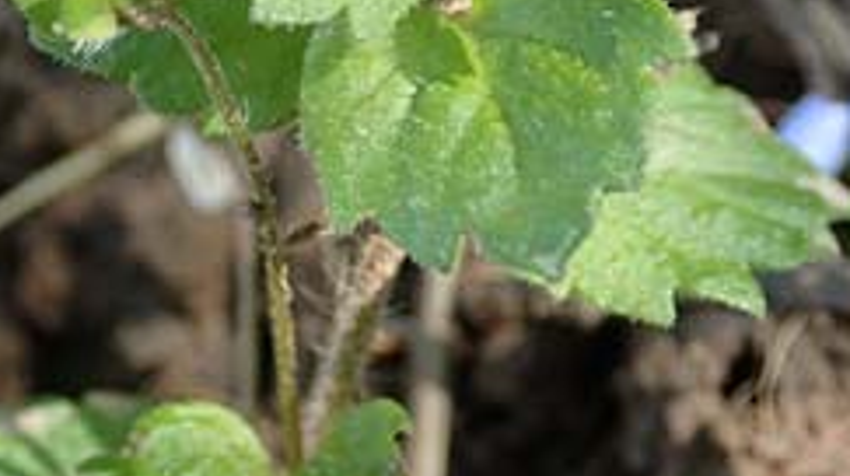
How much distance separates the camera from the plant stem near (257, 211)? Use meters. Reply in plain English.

The distance between the lens and the plant stem near (257, 211) is 0.141m.

